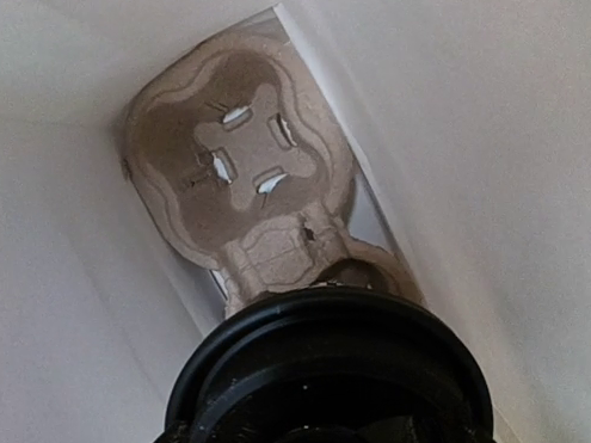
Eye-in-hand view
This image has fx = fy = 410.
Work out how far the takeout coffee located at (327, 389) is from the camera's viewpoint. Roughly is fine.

3 in

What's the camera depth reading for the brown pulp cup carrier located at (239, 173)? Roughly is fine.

10 in

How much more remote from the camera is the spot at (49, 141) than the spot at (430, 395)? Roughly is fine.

5 in

